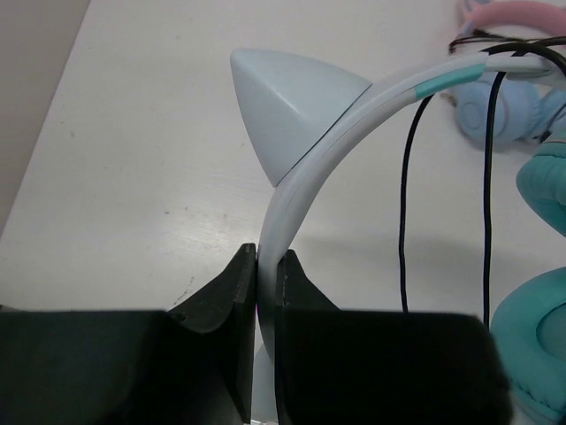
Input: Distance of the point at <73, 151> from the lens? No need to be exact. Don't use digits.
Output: Forty-seven centimetres.
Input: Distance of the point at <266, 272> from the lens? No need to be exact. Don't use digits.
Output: Thirteen centimetres.
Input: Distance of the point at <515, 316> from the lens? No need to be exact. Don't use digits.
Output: Seventeen centimetres.
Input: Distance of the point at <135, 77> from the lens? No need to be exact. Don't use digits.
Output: Forty-nine centimetres.
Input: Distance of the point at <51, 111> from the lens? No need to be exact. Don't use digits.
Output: Forty-nine centimetres.
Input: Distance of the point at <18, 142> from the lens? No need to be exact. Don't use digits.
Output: Forty-five centimetres.
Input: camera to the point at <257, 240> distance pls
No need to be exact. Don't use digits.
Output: Forty-three centimetres.
